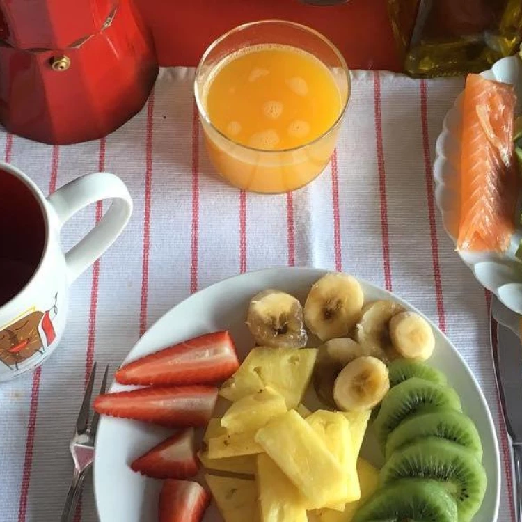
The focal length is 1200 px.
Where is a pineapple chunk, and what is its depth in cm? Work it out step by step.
Location: (273, 374)
Endpoints: (221, 386), (314, 363)
Size in the image = √((314 − 221)² + (386 − 363)²) = 96 px
Actual size ≈ 4.4 cm
Distance from the camera = focal length × actual size ÷ size in the image = 1200 × 4.4 ÷ 96 = 55.0 cm
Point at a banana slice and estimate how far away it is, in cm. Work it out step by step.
Location: (333, 305)
Endpoints: (318, 337), (348, 275)
Size in the image = √((348 − 318)² + (337 − 275)²) = 69 px
Actual size ≈ 3.2 cm
Distance from the camera = focal length × actual size ÷ size in the image = 1200 × 3.2 ÷ 69 = 55.7 cm
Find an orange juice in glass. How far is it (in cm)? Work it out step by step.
Location: (271, 104)
Endpoints: (264, 191), (279, 21)
Size in the image = √((279 − 264)² + (191 − 21)²) = 171 px
Actual size ≈ 8.7 cm
Distance from the camera = focal length × actual size ÷ size in the image = 1200 × 8.7 ÷ 171 = 61.1 cm
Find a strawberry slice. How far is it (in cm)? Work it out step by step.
Location: (184, 363)
Endpoints: (116, 377), (236, 353)
Size in the image = √((236 − 116)² + (377 − 353)²) = 122 px
Actual size ≈ 5.6 cm
Distance from the camera = focal length × actual size ÷ size in the image = 1200 × 5.6 ÷ 122 = 55.1 cm
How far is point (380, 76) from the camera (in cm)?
65.6
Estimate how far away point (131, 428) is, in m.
0.545
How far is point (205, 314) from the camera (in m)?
0.569
